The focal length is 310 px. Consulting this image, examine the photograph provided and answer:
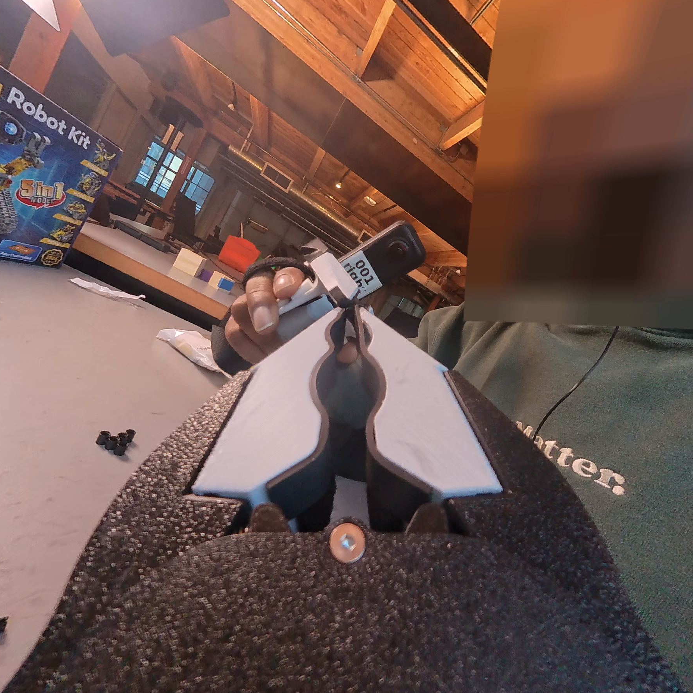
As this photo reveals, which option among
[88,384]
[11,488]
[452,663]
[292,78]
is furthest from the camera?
[292,78]

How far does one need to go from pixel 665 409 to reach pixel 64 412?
0.431 meters

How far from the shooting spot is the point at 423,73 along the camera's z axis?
327.3cm

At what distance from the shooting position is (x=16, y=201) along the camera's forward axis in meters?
0.428

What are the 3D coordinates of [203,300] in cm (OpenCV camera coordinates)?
(-28.6, -9.1, 64.2)

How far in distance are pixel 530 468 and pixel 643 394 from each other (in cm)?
21.0

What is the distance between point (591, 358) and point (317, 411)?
0.845 feet

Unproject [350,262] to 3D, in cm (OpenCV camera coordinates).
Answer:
(0.4, -8.0, 29.9)

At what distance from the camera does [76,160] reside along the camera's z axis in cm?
46.2

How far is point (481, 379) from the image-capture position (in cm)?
30.7

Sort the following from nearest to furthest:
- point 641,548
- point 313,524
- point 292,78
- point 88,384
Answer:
point 641,548
point 313,524
point 88,384
point 292,78

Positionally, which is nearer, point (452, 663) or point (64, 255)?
point (452, 663)

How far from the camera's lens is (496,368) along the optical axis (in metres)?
0.299

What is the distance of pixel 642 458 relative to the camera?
18.5 centimetres

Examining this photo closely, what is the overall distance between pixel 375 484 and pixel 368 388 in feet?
0.118

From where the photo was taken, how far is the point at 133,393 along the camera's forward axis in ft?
1.075

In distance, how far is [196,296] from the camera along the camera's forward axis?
0.636m

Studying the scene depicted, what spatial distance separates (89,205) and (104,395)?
391mm

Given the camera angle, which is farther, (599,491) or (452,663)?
(599,491)

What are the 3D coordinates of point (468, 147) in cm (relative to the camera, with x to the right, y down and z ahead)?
(152.9, -249.5, 387.5)

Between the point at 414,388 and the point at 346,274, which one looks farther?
the point at 346,274

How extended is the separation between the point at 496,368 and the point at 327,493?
0.693ft

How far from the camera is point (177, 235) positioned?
2.901 m
